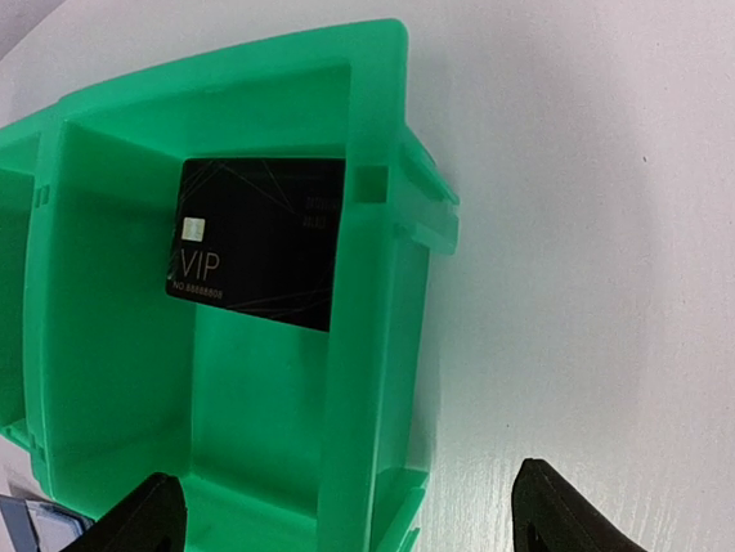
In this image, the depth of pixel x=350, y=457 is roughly 8.3 centimeters.
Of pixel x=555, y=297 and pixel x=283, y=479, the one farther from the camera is pixel x=283, y=479.
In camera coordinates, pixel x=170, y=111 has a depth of 11.4 centimeters.
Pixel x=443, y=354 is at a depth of 15.0 centimeters.
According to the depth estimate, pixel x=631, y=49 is 12.7 centimeters from the camera.
